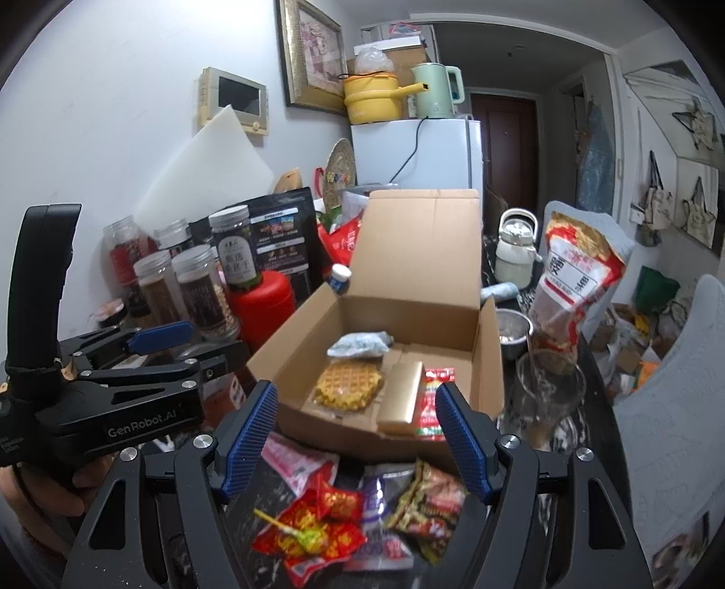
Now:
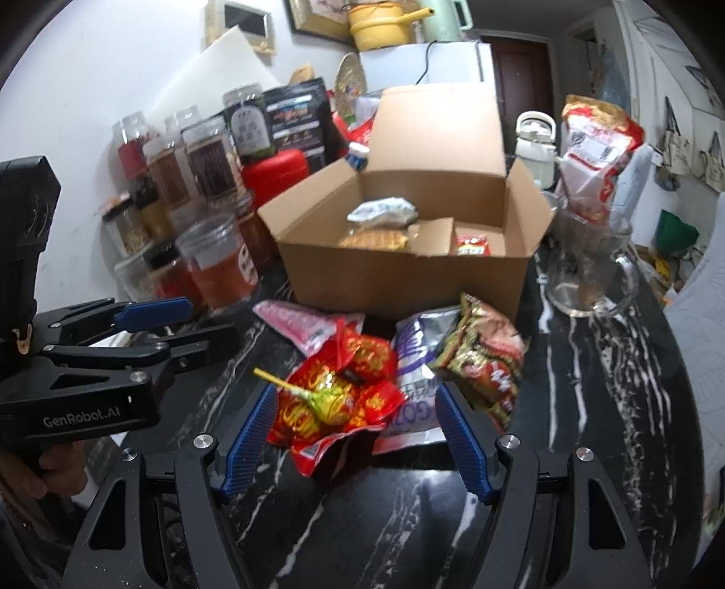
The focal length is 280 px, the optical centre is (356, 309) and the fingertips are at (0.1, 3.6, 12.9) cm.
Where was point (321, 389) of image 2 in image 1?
[305, 528]
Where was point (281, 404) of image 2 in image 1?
[275, 531]
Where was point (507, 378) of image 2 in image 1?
[442, 528]
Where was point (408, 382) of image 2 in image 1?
[368, 529]
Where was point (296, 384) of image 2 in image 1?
[286, 522]
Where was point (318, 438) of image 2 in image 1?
[304, 559]
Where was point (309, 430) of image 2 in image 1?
[297, 553]
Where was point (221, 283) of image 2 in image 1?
[213, 414]
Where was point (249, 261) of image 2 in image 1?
[239, 390]
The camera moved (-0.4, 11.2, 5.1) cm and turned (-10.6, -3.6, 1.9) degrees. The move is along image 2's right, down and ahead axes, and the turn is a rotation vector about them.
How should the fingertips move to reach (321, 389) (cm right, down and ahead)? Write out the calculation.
In image 1: (305, 528)
Lens distortion: too large to triangulate
Depth by eye ≈ 18.0 cm
Right of the camera ≈ -2.4 cm
Down from the camera ≈ 5.3 cm
From the fingertips = (right, down, depth) - fingertips = (-2.4, 5.3, 18.0) - (0.1, 3.6, 12.9) = (-2.5, 1.7, 5.1) cm
If I closed now, would that point be between the fingertips? no
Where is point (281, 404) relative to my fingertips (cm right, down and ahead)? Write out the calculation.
In image 1: (275, 531)
Lens distortion: too large to triangulate
Depth by eye ≈ 19.2 cm
Right of the camera ≈ -5.6 cm
Down from the camera ≈ 7.0 cm
From the fingertips = (right, down, depth) - fingertips = (-5.6, 7.0, 19.2) - (0.1, 3.6, 12.9) = (-5.7, 3.4, 6.3) cm
If I closed now, would that point be between the fingertips? no
